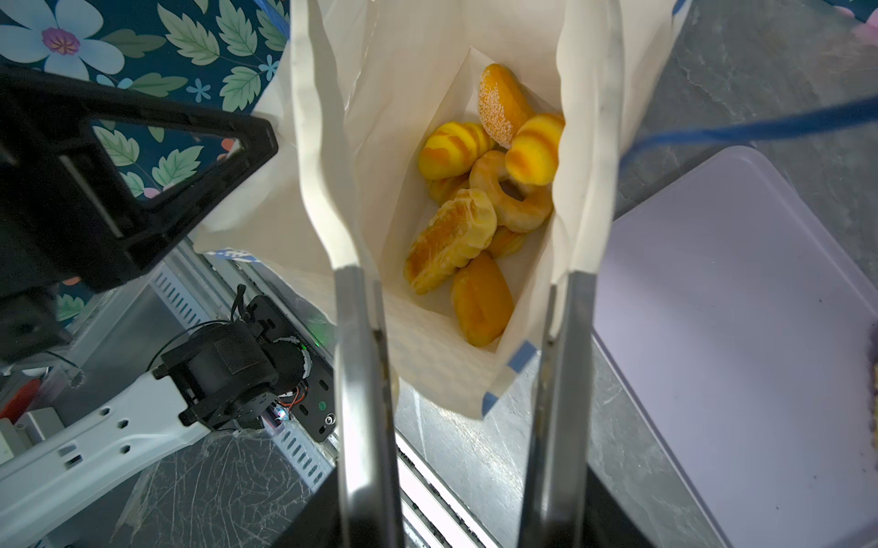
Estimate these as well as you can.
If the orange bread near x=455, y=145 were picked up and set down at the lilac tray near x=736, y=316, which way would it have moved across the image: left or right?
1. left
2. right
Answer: 2.
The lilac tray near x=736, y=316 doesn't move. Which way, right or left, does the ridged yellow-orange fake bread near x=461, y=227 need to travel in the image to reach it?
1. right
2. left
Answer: 1.
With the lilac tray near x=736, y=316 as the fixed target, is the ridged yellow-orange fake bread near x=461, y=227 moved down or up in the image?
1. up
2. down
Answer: 2.
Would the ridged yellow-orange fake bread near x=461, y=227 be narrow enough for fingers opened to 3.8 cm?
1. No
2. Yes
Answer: 1.
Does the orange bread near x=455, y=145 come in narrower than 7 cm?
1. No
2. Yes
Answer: 2.
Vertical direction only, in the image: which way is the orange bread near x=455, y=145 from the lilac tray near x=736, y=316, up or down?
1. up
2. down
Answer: 1.
